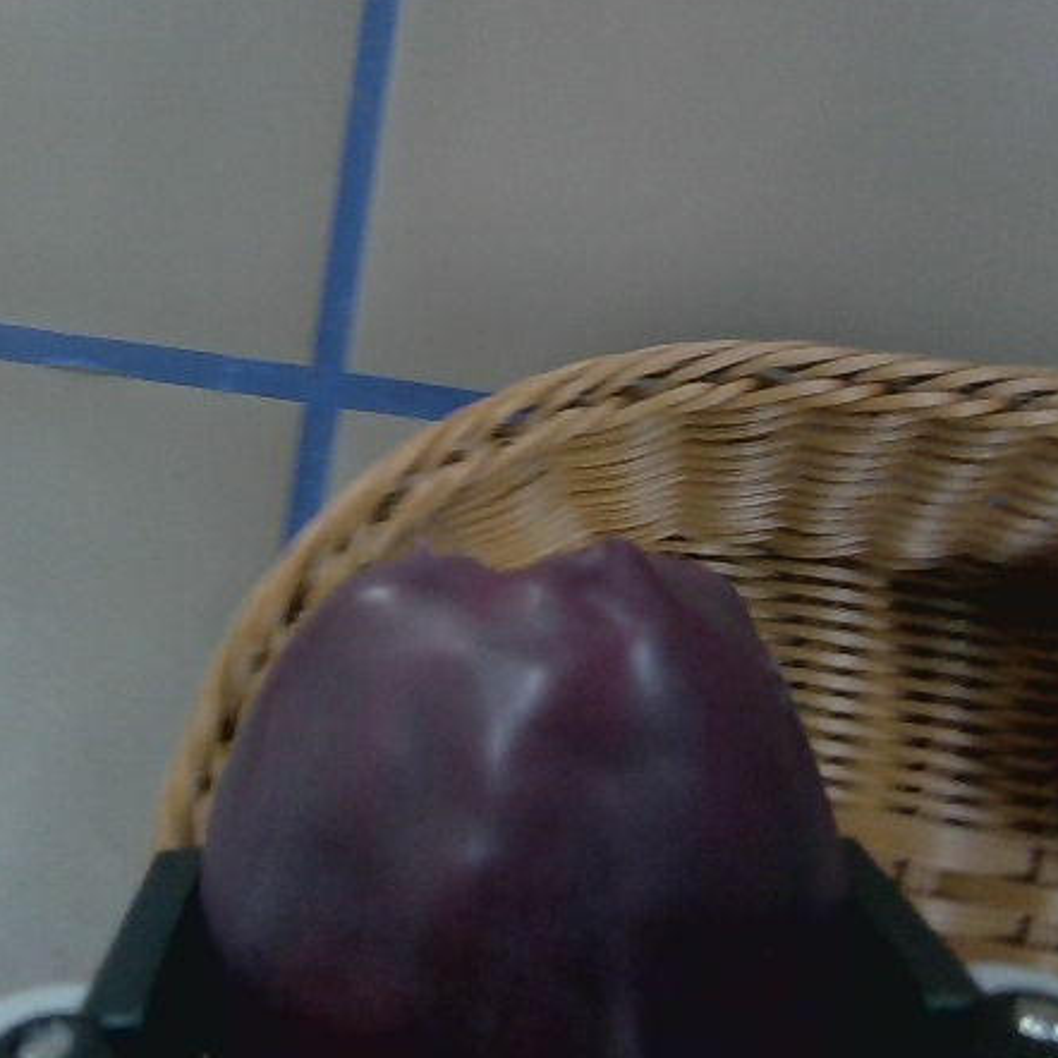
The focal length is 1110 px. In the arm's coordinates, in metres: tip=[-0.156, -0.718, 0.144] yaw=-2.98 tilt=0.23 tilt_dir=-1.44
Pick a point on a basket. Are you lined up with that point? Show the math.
Basket: pixel (937, 532)
Where the gripper would land: (500, 884)
Offset right in the picture: about 0.117 m
Offset up in the picture: about 0.056 m
Picture right, in the arm's axes = (cos(yaw), sin(yaw)) = (cos(-2.98), sin(-2.98)) = (-0.987, -0.161)
Picture up, in the arm's axes = (-sin(yaw), cos(yaw)) = (0.161, -0.987)
Move = offset right * picture right + offset up * picture up = 0.117 * (-0.987, -0.161) + 0.056 * (0.161, -0.987) = (-0.106, -0.074) m
Goal = tip + move = (-0.156, -0.718) + (-0.106, -0.074) = (-0.262, -0.792) m
Length of the move = sqrt((-0.106)^2 + (-0.074)^2) = 0.129 m
Lined up (within 0.02 m)? 0.129 >= 0.02, so no
